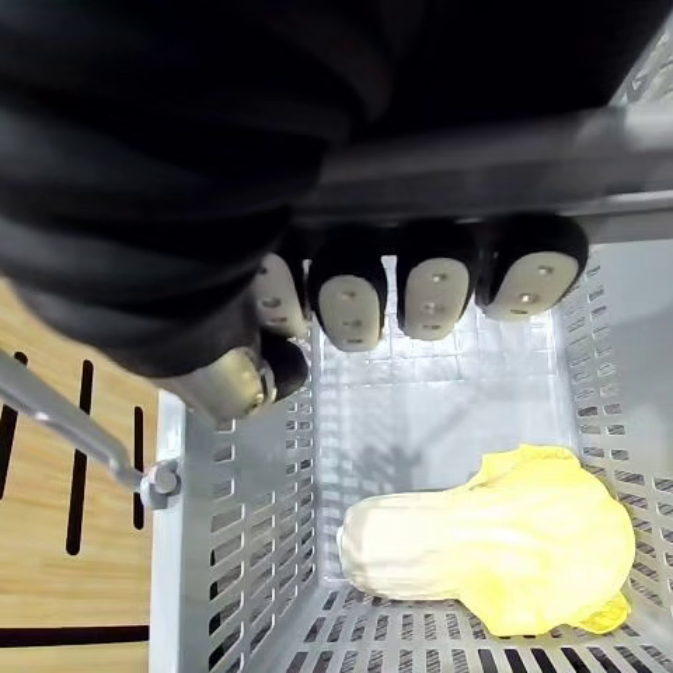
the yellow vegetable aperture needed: 4.3 inches
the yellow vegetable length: 7.3 inches
